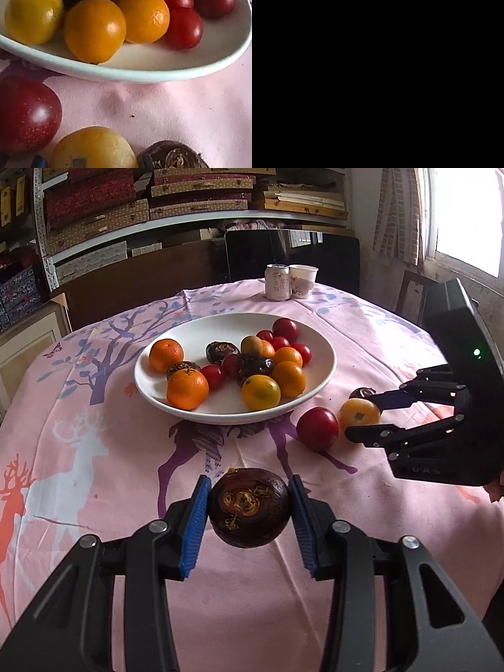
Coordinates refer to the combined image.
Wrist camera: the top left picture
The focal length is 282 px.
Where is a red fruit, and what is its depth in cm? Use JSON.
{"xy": [22, 120], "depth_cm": 11.9}
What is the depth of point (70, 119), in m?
0.158
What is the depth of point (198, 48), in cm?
19.4
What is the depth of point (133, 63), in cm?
18.0
